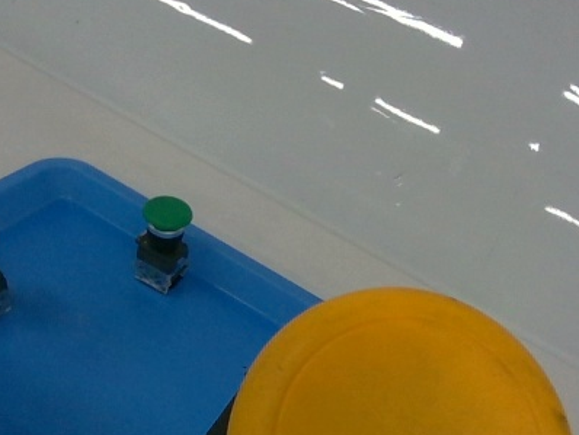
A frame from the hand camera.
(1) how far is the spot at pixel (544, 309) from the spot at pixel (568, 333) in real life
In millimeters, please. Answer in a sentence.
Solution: As the crow flies, the spot at pixel (568, 333) to the spot at pixel (544, 309) is 33 mm.
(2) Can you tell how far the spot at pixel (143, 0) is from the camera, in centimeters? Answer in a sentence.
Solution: In this image, the depth of the spot at pixel (143, 0) is roughly 67 cm.
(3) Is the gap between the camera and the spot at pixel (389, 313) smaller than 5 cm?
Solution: No
